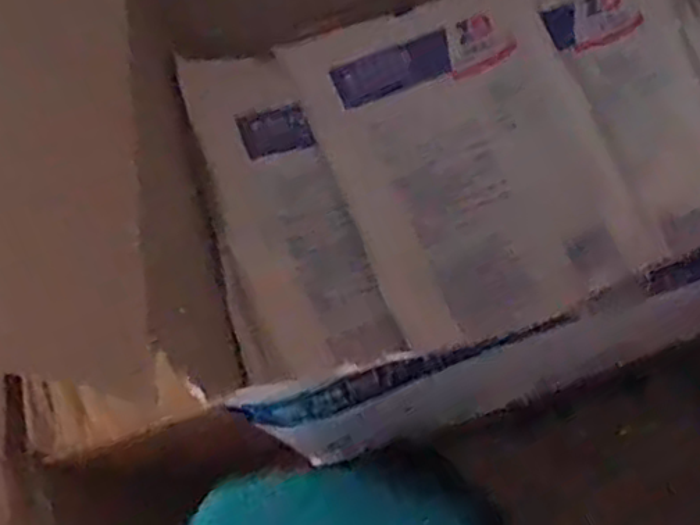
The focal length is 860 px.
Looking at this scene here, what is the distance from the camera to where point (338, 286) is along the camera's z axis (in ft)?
1.262

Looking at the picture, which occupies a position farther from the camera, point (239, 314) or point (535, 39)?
point (535, 39)

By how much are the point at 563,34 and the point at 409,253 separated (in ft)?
0.469

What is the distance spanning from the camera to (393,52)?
0.415 m

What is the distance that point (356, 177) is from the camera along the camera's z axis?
399 millimetres

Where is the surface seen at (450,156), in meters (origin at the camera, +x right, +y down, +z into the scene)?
(0.048, -0.052, 0.404)

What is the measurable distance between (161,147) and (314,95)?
7.4 centimetres

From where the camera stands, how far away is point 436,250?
39.3cm

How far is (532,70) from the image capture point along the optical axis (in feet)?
1.360

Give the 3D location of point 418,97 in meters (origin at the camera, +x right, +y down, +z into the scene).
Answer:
(0.034, -0.081, 0.410)

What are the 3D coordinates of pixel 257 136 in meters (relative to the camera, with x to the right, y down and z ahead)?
(-0.042, -0.059, 0.399)

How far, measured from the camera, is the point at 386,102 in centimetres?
40.9

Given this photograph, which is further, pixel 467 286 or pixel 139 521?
pixel 139 521

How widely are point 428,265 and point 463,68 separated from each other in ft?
0.335

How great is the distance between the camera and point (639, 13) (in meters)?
0.415

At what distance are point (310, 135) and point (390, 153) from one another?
0.039 meters

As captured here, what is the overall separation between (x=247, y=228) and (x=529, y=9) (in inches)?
7.12

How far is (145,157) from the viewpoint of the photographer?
38.6 centimetres

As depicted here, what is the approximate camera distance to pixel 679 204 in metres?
0.399

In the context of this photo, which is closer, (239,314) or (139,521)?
(239,314)

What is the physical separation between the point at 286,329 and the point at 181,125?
10.5cm
